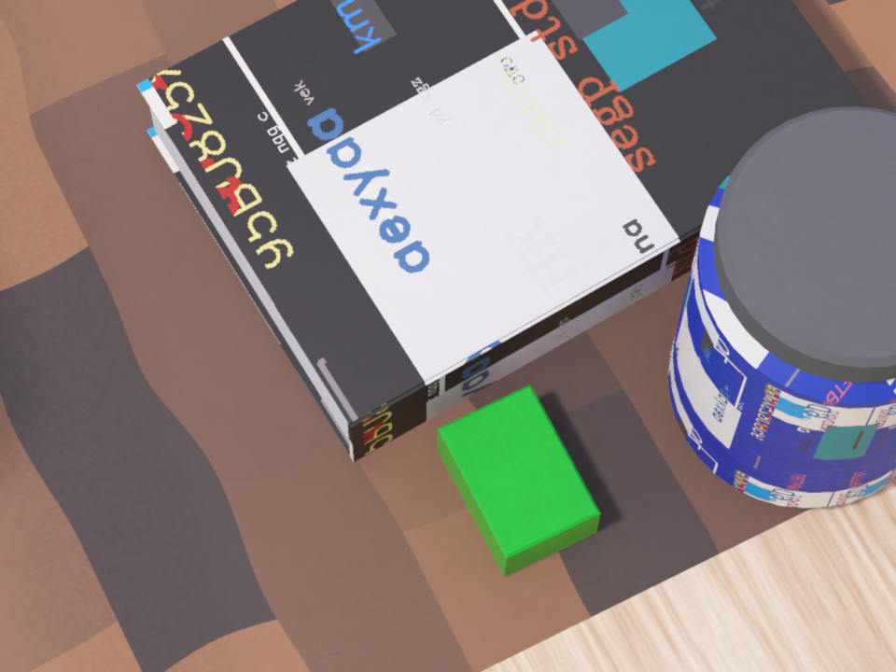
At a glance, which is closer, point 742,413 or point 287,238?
point 742,413

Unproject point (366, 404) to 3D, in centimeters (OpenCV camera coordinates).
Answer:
(-2.3, 1.9, 74.9)

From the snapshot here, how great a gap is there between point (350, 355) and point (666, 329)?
0.10m

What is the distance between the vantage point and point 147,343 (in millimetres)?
790

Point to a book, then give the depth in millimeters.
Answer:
(469,174), 775 millimeters

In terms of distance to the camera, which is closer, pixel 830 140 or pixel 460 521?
pixel 830 140

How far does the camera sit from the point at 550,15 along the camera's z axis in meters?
0.79

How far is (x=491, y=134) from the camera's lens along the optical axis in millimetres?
780

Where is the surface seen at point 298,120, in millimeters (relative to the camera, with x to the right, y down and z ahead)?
(-44, -63, 781)

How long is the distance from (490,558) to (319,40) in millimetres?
162

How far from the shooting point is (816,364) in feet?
2.20

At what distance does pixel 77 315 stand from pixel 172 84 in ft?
0.24

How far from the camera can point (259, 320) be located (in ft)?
2.60

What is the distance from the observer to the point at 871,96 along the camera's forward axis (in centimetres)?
82.1

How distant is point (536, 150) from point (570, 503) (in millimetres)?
106

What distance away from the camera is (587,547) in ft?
2.52

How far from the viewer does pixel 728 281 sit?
0.68 metres
